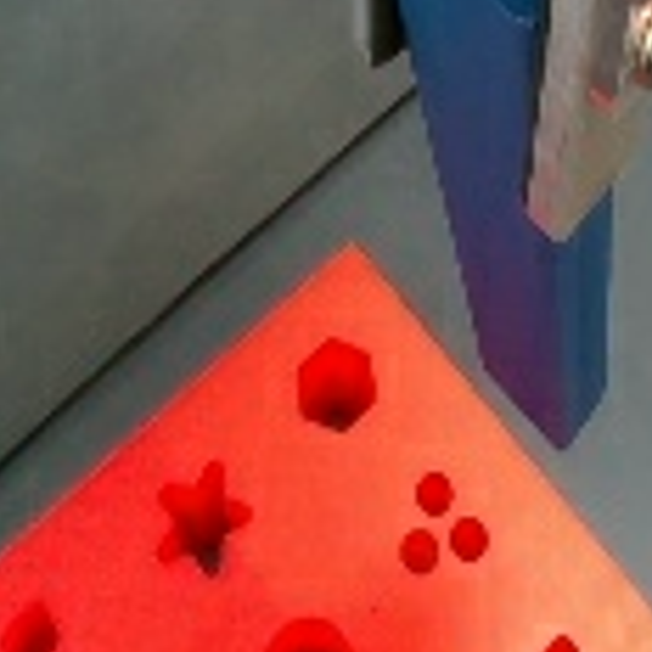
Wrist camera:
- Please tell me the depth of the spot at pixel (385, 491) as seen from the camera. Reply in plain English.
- The spot at pixel (385, 491) has a depth from the camera of 36.0 cm.
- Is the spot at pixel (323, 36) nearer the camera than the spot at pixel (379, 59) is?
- no
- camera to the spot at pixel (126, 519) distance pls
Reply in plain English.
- The picture puts the spot at pixel (126, 519) at a depth of 36.1 cm.
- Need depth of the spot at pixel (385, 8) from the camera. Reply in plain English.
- The spot at pixel (385, 8) has a depth from the camera of 15.7 cm.
